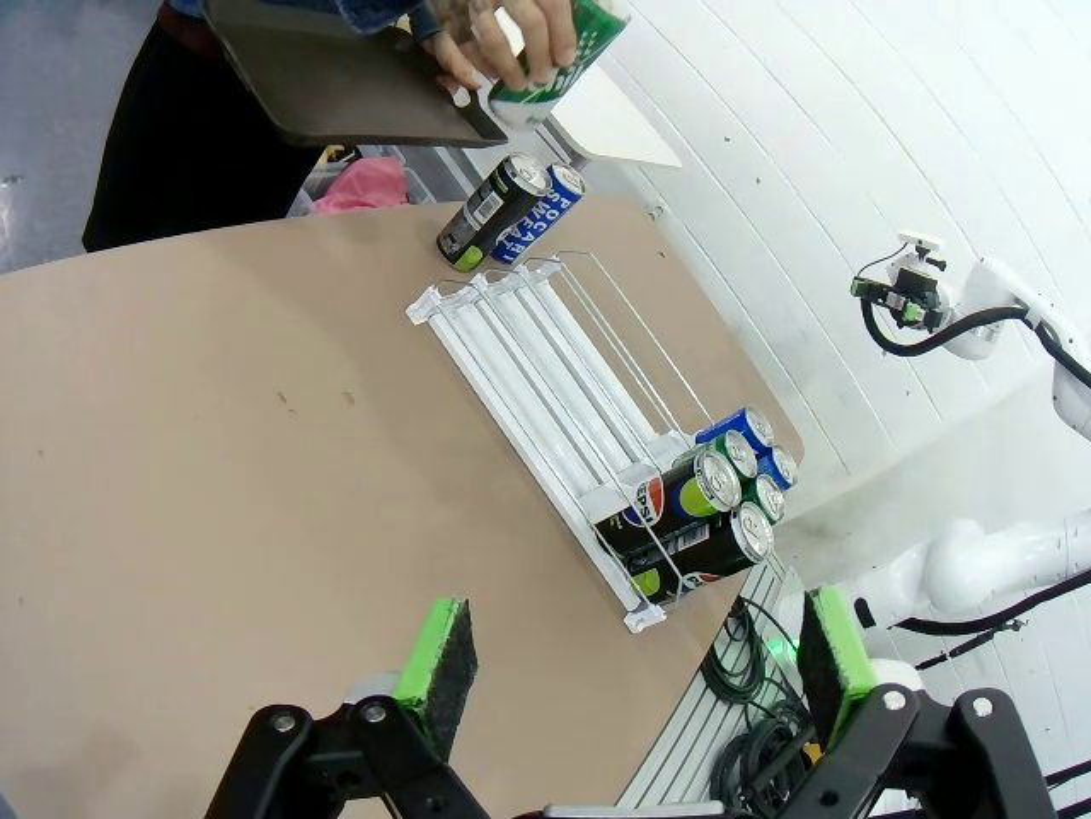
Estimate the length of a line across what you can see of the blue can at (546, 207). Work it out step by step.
True size: about 13.5 cm
Opposite edges: (509, 263), (574, 168)
Size in the image = sqrt((574 - 509)^2 + (263 - 168)^2) = 115 px
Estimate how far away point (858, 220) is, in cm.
173.9
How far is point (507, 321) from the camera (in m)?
0.657
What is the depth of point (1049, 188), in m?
1.346
